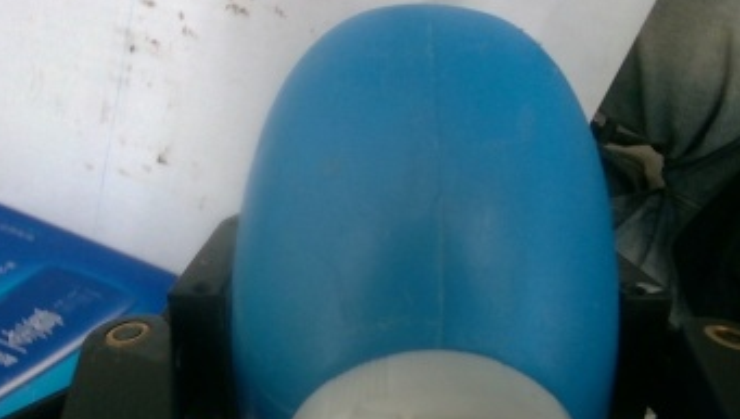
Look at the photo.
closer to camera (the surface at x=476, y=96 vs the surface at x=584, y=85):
the surface at x=476, y=96
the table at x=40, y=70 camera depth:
315 mm
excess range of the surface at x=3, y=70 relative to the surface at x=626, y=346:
239 mm
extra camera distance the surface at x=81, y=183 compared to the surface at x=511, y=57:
258 mm
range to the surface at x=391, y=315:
65 mm
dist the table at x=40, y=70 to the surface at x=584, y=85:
360 mm
